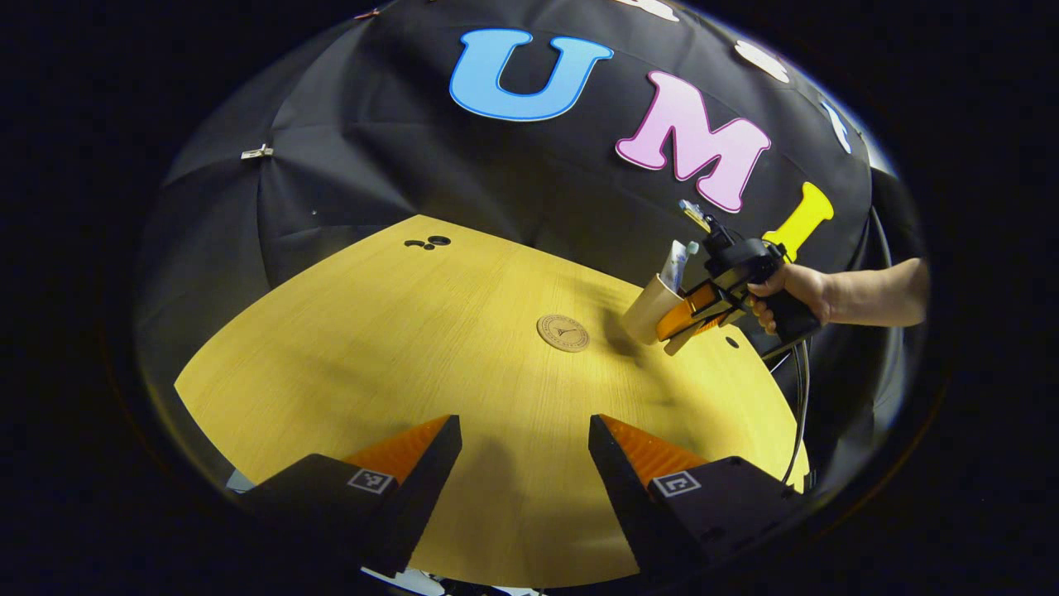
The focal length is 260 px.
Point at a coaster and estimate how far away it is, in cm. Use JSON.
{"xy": [560, 329], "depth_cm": 41.4}
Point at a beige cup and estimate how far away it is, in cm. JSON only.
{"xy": [656, 300], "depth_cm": 35.7}
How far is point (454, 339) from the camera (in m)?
0.324
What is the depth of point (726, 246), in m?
0.262
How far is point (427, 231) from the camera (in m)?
0.573
